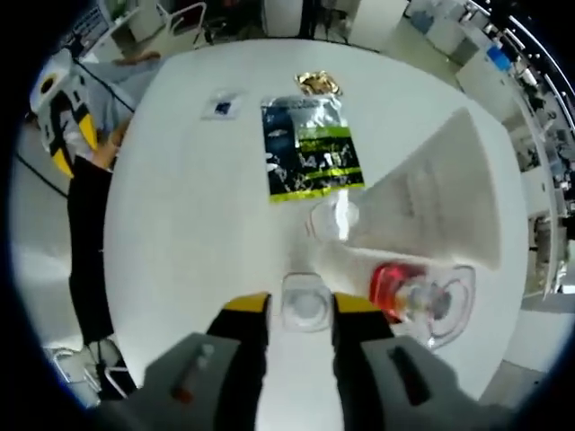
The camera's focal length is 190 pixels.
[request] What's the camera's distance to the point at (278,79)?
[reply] 25.5cm
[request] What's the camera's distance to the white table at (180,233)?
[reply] 20.5cm
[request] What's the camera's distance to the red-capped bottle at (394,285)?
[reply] 8.6cm
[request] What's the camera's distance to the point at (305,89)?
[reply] 25.3cm
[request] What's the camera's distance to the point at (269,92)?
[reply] 24.8cm
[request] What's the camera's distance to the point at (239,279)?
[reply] 20.3cm
